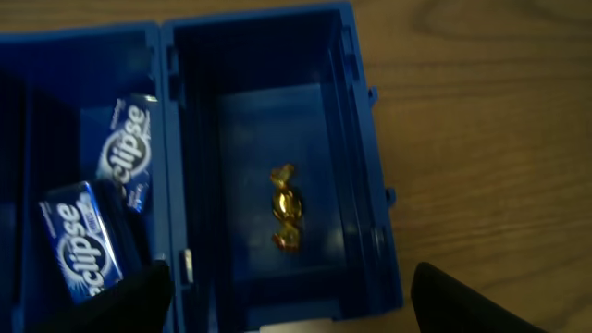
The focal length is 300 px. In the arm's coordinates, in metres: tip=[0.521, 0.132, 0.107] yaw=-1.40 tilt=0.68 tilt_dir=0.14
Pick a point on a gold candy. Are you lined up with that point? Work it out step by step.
Gold candy: pixel (287, 203)
Spot straight below the gripper: (291, 244)
Gap right in the picture: about -0.003 m
Gap up in the picture: about 0.028 m
Picture right, in the arm's axes = (cos(yaw), sin(yaw)) = (cos(-1.40), sin(-1.40)) = (0.170, -0.985)
Picture up, in the arm's axes = (-sin(yaw), cos(yaw)) = (0.985, 0.170)
Move = gap right * picture right + gap up * picture up = -0.003 * (0.170, -0.985) + 0.028 * (0.985, 0.170) = (0.027, 0.008) m
New position = tip + move = (0.521, 0.132) + (0.027, 0.008) = (0.548, 0.140) m
Distance to move = sqrt(0.027^2 + 0.008^2) = 0.028 m
Lined up (within 0.02 m)? 0.028 >= 0.02, so no
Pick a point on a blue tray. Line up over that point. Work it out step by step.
Blue tray: pixel (252, 74)
Spot straight below the gripper: (291, 244)
Gap right in the picture: about -0.030 m
Gap up in the picture: about 0.114 m
Picture right, in the arm's axes = (cos(yaw), sin(yaw)) = (cos(-1.40), sin(-1.40)) = (0.170, -0.985)
Picture up, in the arm's axes = (-sin(yaw), cos(yaw)) = (0.985, 0.170)
Move = gap right * picture right + gap up * picture up = -0.030 * (0.170, -0.985) + 0.114 * (0.985, 0.170) = (0.107, 0.049) m
New position = tip + move = (0.521, 0.132) + (0.107, 0.049) = (0.628, 0.181) m
Distance to move = sqrt(0.107^2 + 0.049^2) = 0.118 m
Already lined up (within 0.02 m)? 0.118 >= 0.02, so no
